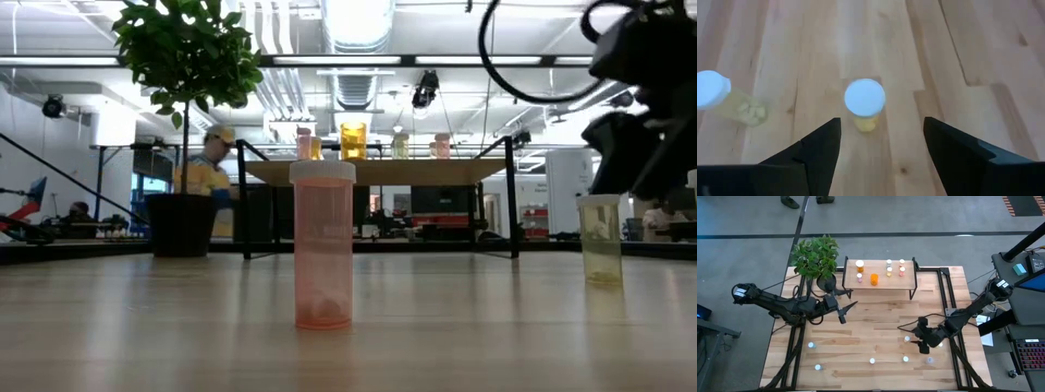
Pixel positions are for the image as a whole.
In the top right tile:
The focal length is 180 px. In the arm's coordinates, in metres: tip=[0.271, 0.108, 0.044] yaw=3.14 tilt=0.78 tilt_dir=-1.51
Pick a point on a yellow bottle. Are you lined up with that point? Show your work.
Yellow bottle: at (864, 102)
Going straight down, the gripper lands at: (885, 142)
Offset right in the picture ≈ -0.014 m
Offset up in the picture ≈ 0.015 m
Picture right, in the arm's axes = (cos(yaw), sin(yaw)) = (cos(3.14), sin(3.14)) = (-1.000, 0.002)
Picture up, in the arm's axes = (-sin(yaw), cos(yaw)) = (-0.002, -1.000)
Move = offset right × picture right + offset up × picture up = -0.014 × (-1.000, 0.002) + 0.015 × (-0.002, -1.000) = (0.014, -0.015) m
Target = tip + move = (0.271, 0.108) + (0.014, -0.015) = (0.285, 0.093) m
Distance to move = √(0.014² + (-0.015)²) = 0.021 m
Lined up (within 0.02 m)? 0.021 ≥ 0.02, so no
